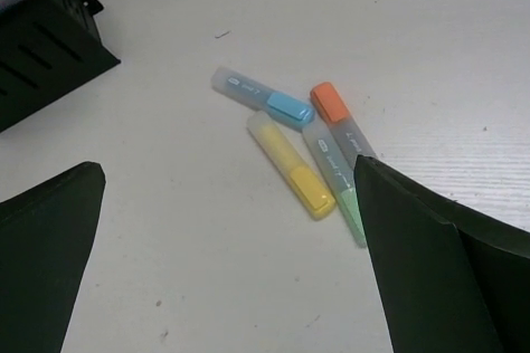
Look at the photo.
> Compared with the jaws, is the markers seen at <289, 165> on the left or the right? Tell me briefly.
For alignment with the markers seen at <289, 165>, the direction of travel is right.
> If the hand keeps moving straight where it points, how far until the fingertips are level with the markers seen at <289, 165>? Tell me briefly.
The approach-axis offset between the TCP and the markers seen at <289, 165> is 13.8 centimetres.
